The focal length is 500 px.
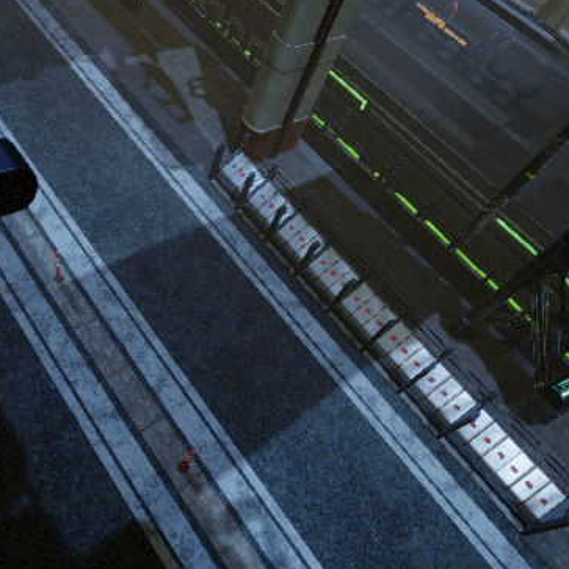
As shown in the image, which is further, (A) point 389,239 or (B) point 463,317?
(A) point 389,239

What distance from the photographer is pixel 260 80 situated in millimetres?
12517

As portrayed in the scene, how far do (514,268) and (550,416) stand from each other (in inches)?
165

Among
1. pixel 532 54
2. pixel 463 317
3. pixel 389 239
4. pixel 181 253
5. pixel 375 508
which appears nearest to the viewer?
pixel 375 508

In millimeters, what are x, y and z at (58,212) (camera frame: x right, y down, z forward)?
(-5333, -1696, 11176)

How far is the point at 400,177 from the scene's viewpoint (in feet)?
48.6

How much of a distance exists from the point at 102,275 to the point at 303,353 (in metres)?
4.80

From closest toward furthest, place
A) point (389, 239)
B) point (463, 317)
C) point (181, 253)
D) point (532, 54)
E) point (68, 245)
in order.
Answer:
1. point (68, 245)
2. point (181, 253)
3. point (463, 317)
4. point (389, 239)
5. point (532, 54)

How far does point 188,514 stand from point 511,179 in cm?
1115

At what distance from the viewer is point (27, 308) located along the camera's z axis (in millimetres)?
9604

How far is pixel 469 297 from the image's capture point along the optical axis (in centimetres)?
1419

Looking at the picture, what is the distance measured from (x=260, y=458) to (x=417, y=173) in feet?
32.1

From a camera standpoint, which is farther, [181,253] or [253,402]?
[181,253]

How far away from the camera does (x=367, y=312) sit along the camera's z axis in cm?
1208

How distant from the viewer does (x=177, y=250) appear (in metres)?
11.8

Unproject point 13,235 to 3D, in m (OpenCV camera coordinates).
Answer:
(-6.01, -1.07, 10.38)

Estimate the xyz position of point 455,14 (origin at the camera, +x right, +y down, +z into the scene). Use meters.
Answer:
(8.25, -13.37, 26.10)

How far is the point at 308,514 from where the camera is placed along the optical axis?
9.41 m

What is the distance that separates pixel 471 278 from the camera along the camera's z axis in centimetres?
1396

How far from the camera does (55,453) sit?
833cm

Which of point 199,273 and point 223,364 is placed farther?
point 199,273

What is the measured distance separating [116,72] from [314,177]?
6.86 m

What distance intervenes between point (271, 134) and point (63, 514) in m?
10.5
